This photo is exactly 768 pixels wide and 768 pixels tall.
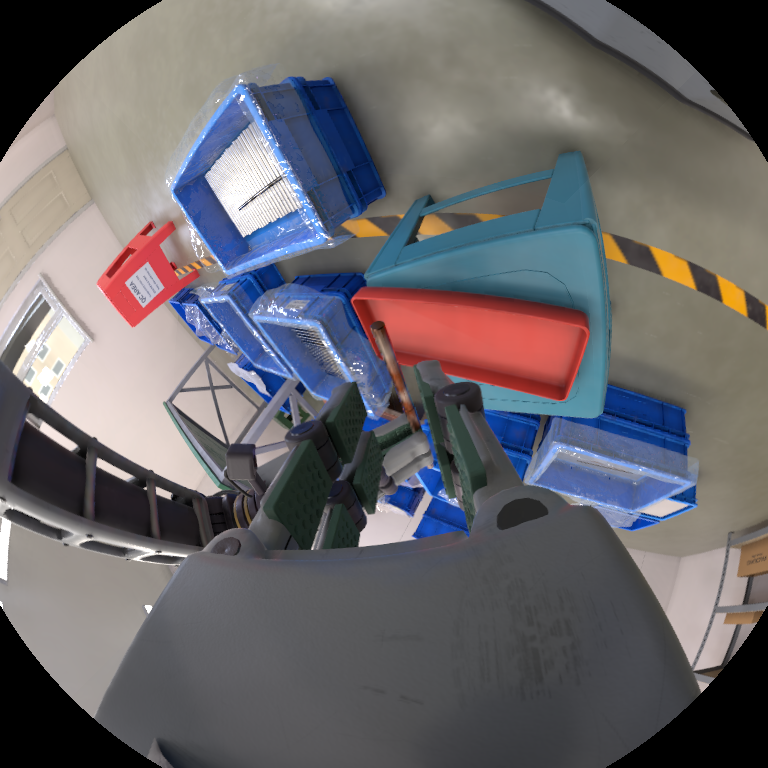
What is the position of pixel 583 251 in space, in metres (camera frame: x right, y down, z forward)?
(0.150, -0.100, 0.144)

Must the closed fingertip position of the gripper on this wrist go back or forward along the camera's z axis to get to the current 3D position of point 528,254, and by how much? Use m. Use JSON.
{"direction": "forward", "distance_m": 0.048}

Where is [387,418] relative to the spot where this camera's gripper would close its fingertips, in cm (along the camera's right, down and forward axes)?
(0.7, 11.1, 90.5)

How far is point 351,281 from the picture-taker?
0.628 metres

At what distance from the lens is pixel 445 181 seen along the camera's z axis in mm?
357

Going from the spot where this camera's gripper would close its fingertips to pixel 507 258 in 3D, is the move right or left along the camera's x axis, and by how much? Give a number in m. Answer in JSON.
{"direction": "right", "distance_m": 0.096}

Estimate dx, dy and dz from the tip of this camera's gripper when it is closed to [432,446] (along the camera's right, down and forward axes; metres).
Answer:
(0.119, 0.139, 0.543)

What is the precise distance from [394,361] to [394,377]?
13mm

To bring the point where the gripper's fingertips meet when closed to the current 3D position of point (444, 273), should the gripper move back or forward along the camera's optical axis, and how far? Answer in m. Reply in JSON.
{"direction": "forward", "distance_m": 0.108}

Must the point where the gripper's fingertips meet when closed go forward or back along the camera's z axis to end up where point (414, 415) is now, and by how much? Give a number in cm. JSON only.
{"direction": "forward", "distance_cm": 7.0}

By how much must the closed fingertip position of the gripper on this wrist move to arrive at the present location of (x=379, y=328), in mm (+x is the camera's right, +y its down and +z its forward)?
(-9, -51, 5)

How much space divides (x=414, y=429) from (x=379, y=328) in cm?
10.6

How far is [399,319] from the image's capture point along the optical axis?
0.317 metres

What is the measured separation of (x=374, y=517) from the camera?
225.2 cm

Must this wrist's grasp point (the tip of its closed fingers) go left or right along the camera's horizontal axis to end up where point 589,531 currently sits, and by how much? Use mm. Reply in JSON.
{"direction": "right", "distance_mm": 20}

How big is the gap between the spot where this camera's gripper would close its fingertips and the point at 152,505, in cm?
18.8

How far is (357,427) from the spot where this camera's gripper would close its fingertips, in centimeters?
2.0

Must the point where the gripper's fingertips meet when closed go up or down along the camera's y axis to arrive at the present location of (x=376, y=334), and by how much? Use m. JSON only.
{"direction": "up", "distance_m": 0.048}

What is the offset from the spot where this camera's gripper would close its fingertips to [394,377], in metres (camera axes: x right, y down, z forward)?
(0.000, -0.027, 0.035)
